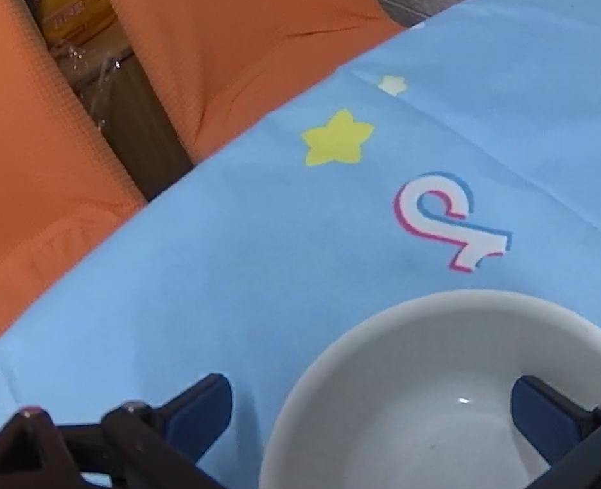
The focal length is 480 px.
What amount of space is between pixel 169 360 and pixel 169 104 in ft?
1.664

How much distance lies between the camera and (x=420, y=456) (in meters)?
0.150

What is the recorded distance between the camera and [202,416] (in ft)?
0.410

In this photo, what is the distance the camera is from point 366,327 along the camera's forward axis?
0.134 meters

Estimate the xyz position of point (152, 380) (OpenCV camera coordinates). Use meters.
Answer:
(-0.063, 0.055, 0.188)

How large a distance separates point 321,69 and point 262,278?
0.546 metres

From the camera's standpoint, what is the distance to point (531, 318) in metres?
0.124

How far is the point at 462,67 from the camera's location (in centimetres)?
25.9

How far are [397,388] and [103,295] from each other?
0.146m

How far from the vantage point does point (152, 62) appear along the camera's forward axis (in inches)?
23.00

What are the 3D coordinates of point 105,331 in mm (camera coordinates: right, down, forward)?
(-91, 38, 205)

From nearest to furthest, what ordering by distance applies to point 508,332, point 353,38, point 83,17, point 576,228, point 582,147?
point 508,332 < point 576,228 < point 582,147 < point 353,38 < point 83,17

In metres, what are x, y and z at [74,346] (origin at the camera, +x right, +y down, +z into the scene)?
(-0.107, 0.045, 0.203)

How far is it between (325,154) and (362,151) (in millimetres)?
18

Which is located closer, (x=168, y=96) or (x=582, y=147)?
(x=582, y=147)

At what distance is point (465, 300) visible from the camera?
131mm

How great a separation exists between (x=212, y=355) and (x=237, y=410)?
26mm

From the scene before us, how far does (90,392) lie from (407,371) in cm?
13.7

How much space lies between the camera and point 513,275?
0.600 feet

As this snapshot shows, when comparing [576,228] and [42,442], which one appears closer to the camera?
[42,442]

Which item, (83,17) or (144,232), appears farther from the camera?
(83,17)

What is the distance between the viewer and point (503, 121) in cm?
23.0

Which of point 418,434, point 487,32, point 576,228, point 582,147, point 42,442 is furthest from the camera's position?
point 487,32
